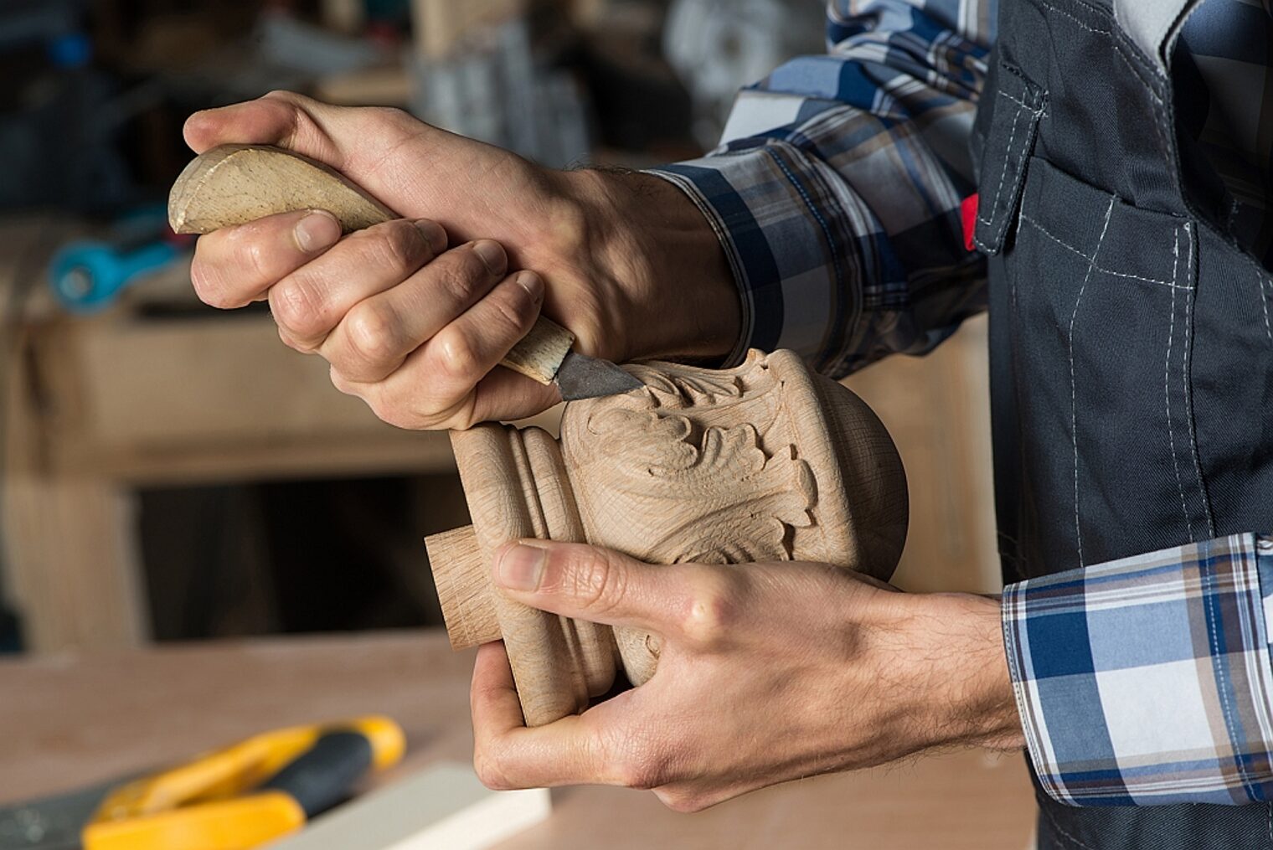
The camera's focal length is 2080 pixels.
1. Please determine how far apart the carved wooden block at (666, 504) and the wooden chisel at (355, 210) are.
They're about 12.7 centimeters apart.
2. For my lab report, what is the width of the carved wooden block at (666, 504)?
About 8.9 centimeters.
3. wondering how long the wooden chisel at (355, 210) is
I make the wooden chisel at (355, 210) about 14.3 centimeters.
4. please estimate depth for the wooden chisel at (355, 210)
It's roughly 61.3 centimeters from the lens.
